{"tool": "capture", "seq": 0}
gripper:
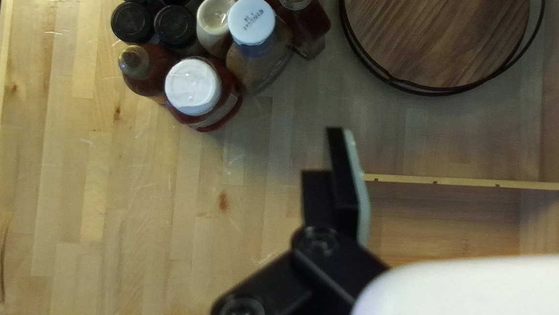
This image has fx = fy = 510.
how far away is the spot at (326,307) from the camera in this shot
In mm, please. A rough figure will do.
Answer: 114 millimetres
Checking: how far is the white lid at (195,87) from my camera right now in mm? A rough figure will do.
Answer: 493 millimetres
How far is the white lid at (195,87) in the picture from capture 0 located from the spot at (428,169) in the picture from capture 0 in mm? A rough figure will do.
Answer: 315 millimetres
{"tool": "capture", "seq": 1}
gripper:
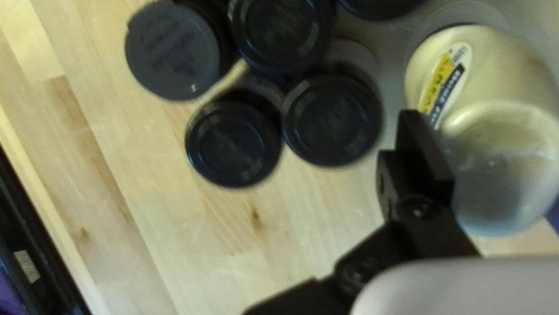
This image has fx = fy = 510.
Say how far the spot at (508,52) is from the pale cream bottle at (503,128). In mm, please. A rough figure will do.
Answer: 32 millimetres
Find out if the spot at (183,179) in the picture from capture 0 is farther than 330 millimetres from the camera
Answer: Yes
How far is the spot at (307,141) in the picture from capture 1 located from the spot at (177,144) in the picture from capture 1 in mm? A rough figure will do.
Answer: 157 millimetres
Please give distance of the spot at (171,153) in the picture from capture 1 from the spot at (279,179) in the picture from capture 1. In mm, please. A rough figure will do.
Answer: 78 millimetres
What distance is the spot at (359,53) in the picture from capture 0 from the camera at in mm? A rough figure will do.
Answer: 620 millimetres
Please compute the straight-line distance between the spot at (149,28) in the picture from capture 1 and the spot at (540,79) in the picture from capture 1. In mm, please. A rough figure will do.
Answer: 144 millimetres
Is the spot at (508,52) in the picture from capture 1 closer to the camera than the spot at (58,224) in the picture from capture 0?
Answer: Yes
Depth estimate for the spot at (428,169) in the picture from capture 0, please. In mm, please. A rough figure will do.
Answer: 636 millimetres
